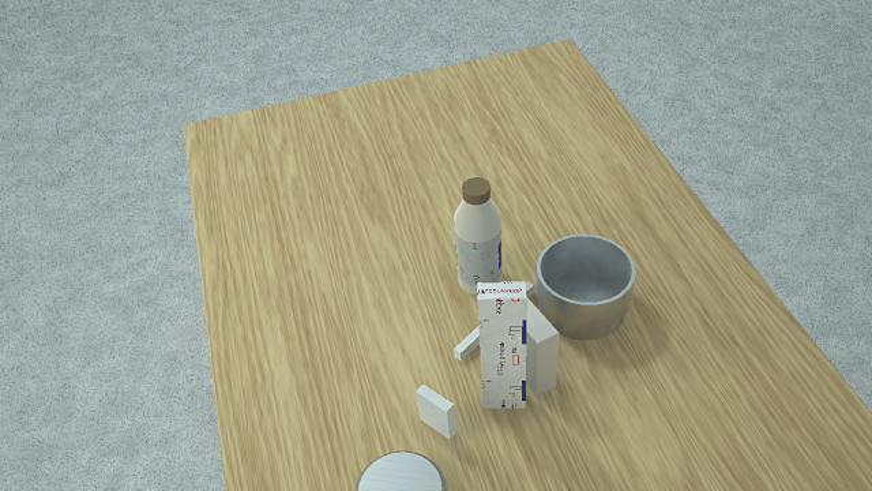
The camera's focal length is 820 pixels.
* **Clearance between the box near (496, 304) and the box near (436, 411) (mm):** 38 millimetres
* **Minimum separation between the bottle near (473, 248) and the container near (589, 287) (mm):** 46 millimetres
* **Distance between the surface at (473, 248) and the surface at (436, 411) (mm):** 192 millimetres
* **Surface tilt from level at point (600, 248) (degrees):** 89°
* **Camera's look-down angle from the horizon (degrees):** 45°
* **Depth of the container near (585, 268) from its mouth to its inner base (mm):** 58 millimetres
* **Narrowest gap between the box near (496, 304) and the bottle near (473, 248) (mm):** 135 millimetres
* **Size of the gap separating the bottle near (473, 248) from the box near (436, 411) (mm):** 167 millimetres
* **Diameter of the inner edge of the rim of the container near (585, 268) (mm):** 98 millimetres
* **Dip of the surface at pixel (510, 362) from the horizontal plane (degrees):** 90°
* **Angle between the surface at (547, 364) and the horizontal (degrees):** 90°
